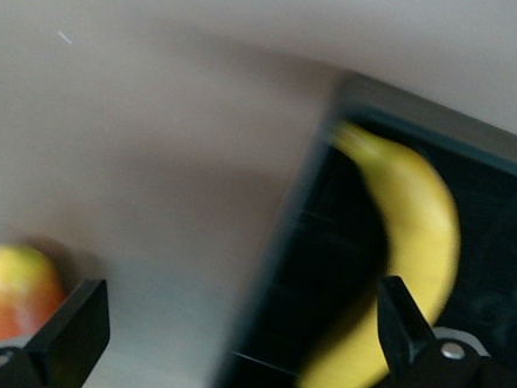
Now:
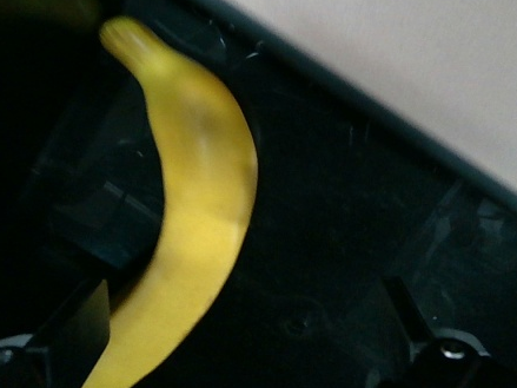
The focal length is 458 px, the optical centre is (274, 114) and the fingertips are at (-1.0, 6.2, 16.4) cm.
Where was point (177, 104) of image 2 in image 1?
[390, 176]
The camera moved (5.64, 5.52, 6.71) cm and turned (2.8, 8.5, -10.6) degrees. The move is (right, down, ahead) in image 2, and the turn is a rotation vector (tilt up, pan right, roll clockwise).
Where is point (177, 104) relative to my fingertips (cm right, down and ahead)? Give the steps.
Match in image 1: (390, 176)
Lens distortion: small
Without the rotation = (390, 176) rotated by (-2.8, -8.5, 10.6) degrees = (306, 211)
Shift in x = 306 - 177 = 129 px
Pixels from centre = 306 - 274 = 32 px
Depth = (focal length * move right - pixels from centre * move ahead) / shift = (458 * 5.64 - 32 * 6.71) / 129 = (2583.12 - 214.72) / 129 = 2368.4 / 129 = 18.4 cm
Right of the camera = (x - centre x) * depth / focal length = (177 - 274) * 18.4 / 458 = -3.9 cm
Down from the camera = (y - centre y) * depth / focal length = (104 - 114) * 18.4 / 458 = -0.4 cm
From the fingertips = (right, down, depth) - fingertips = (-3.9, -0.4, 18.4) - (-1.0, 6.2, 16.4) = (-2.9, -6.6, 2.0) cm
Between the fingers? no
